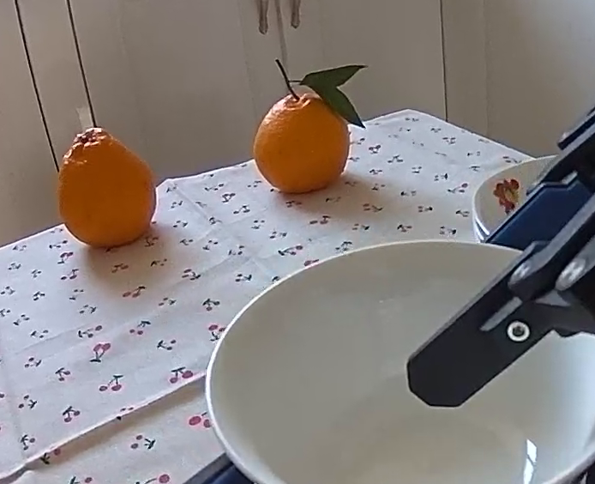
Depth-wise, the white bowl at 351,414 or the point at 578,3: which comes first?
white bowl at 351,414
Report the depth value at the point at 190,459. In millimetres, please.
296
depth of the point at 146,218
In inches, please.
20.0
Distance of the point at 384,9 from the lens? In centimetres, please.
127.0
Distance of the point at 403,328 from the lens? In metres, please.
0.196
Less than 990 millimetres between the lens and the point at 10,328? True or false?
True.
